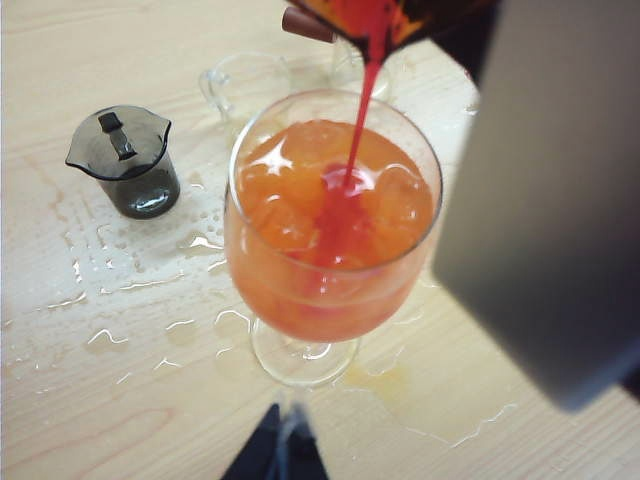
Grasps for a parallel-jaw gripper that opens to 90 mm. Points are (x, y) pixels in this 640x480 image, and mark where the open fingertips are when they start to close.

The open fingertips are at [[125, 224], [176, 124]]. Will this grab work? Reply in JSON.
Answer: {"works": true}

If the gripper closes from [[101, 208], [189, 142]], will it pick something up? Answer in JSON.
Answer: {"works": true}

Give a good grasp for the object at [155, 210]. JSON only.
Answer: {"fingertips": [[68, 192], [193, 141]]}

